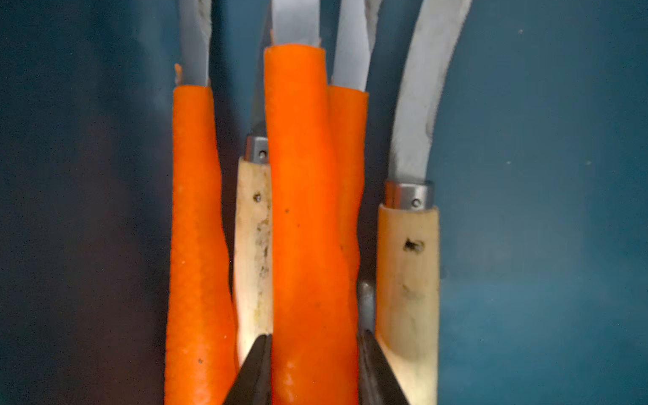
- depth of the orange-handled sickle near (301, 196): 7.4 cm.
- far object the point at (0, 403) vs the point at (517, 185): The point at (517, 185).
- the point at (432, 302) or the point at (302, 135) farther away: The point at (432, 302).
- measured depth of the point at (426, 14): 8.9 cm.
